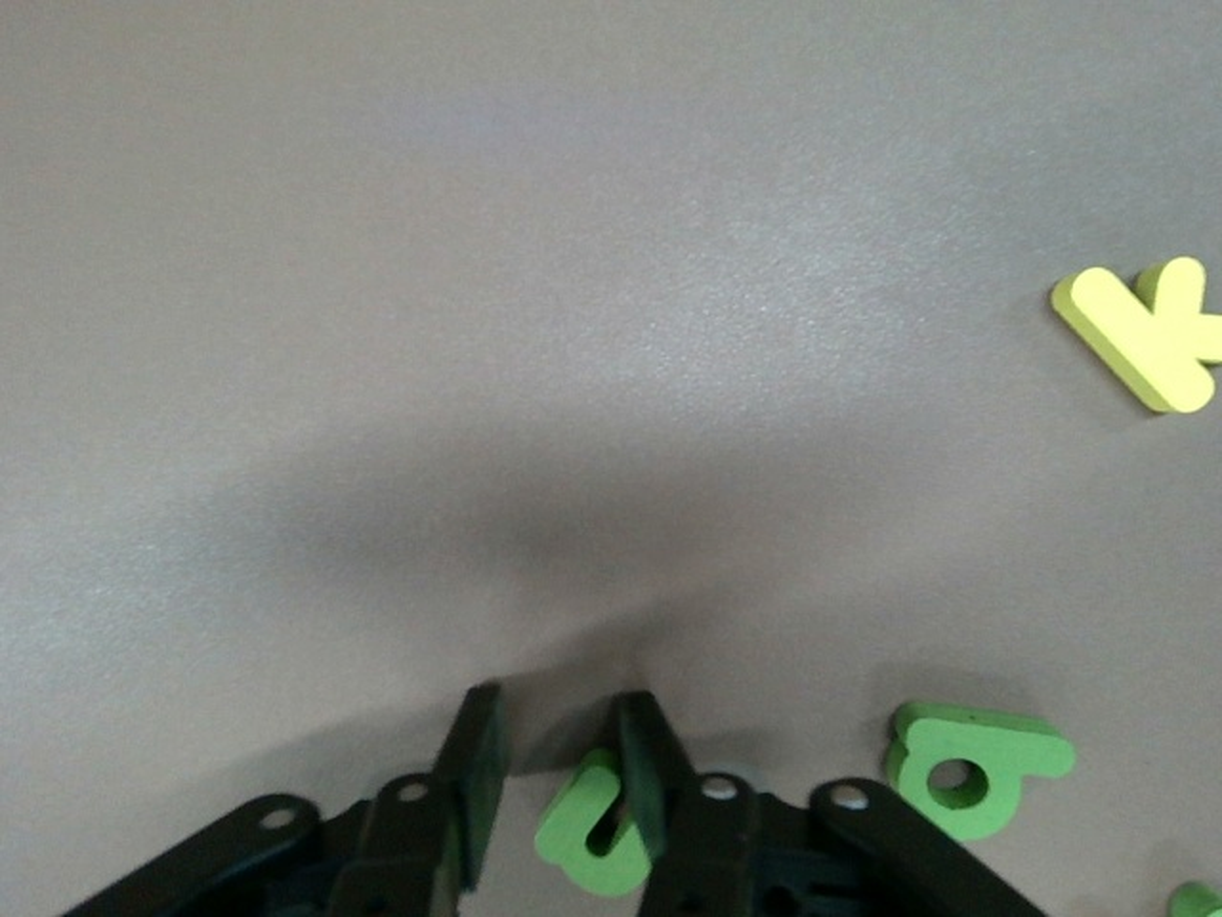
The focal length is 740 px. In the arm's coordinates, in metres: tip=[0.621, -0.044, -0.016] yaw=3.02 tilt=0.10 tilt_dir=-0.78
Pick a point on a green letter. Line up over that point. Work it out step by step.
Green letter: pixel (596, 833)
Spot straight below the gripper: (565, 730)
Gap right in the picture ≈ 0.009 m
Gap up in the picture ≈ -0.015 m
Picture right, in the arm's axes = (cos(yaw), sin(yaw)) = (cos(3.02), sin(3.02)) = (-0.993, 0.121)
Picture up, in the arm's axes = (-sin(yaw), cos(yaw)) = (-0.121, -0.993)
Move = gap right × picture right + gap up × picture up = 0.009 × (-0.993, 0.121) + (-0.015) × (-0.121, -0.993) = (-0.007, 0.016) m
New position = tip + move = (0.621, -0.044) + (-0.007, 0.016) = (0.614, -0.028) m
Length of the move = √((-0.007)² + 0.016²) = 0.017 m
Lined up to begin with (within 0.02 m)? 0.017 < 0.02, so yes
